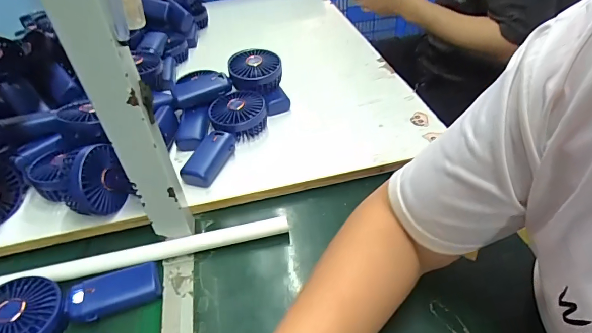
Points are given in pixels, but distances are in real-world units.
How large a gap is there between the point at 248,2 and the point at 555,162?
1008 millimetres

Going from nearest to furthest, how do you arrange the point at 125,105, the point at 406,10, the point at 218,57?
the point at 125,105 → the point at 406,10 → the point at 218,57

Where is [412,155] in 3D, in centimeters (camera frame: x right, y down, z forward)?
(16.5, -1.5, 54.3)

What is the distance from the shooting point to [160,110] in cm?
60.4

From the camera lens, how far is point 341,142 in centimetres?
58.1

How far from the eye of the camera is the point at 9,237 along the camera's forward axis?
0.489 metres

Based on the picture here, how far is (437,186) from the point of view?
31.3cm

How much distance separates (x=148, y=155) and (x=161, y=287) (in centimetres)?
15.6

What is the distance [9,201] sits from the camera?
491 mm

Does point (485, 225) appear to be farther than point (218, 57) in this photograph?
No

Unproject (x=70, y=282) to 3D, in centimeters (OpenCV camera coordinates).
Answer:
(-25.4, 13.1, 43.2)

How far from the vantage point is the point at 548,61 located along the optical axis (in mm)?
236

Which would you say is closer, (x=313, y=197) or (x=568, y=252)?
(x=568, y=252)

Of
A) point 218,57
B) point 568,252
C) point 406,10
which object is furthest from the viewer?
point 218,57

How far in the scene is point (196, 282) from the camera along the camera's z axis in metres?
0.426

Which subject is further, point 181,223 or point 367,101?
point 367,101

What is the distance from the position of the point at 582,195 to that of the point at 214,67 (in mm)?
1133

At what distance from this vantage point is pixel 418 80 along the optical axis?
38.47 inches

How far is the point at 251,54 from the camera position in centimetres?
62.8

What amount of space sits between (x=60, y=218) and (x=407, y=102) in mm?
538

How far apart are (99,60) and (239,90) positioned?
323 millimetres

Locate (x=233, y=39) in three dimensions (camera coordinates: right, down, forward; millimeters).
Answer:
(-187, -382, 1149)

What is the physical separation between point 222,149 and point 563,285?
409mm
